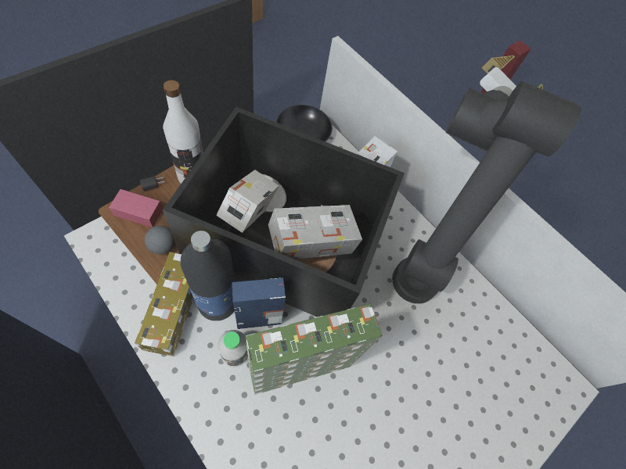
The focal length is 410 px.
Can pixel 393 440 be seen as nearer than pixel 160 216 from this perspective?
Yes

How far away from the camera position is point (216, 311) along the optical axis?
0.851m

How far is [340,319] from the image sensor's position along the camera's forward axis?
2.171ft

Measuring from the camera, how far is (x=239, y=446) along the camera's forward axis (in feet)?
2.628

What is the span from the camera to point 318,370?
803mm

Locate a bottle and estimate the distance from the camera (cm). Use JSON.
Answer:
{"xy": [209, 275], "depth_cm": 70.0}

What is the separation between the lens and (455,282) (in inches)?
40.29

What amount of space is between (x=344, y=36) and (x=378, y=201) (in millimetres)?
1907

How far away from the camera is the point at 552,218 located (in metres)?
2.043

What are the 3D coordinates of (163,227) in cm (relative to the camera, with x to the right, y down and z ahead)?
(-34.1, -1.7, 93.7)

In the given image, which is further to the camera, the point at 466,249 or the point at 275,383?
the point at 466,249

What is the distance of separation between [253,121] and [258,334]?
49.8 cm

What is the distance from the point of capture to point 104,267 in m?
0.937

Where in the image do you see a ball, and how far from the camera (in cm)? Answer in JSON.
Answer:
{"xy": [159, 240], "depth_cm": 91.6}

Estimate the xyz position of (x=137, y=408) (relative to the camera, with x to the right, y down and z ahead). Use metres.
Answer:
(-0.613, 0.608, 1.438)

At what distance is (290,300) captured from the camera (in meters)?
0.916

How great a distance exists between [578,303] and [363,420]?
1.742 ft

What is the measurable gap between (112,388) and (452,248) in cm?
128.4

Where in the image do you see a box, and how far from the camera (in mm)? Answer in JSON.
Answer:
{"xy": [247, 200], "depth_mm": 831}
